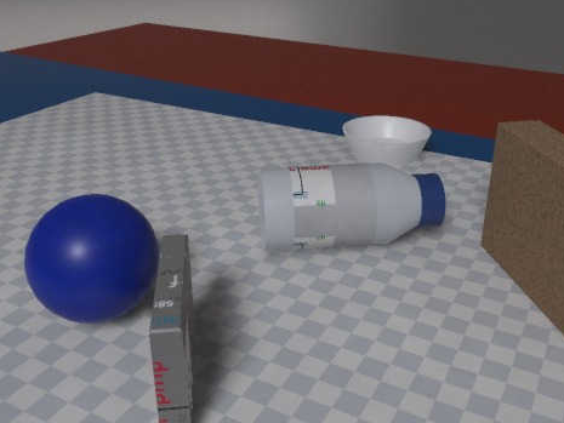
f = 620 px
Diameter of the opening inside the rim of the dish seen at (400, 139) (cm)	6.2
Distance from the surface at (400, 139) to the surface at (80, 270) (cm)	30.0
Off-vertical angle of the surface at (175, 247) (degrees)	90
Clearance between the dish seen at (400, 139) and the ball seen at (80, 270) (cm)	19.4
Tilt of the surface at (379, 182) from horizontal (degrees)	34
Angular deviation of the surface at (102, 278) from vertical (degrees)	12
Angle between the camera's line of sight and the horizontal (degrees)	27
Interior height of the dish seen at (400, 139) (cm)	1.5
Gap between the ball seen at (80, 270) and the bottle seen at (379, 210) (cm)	5.5
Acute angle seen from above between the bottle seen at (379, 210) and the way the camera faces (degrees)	84
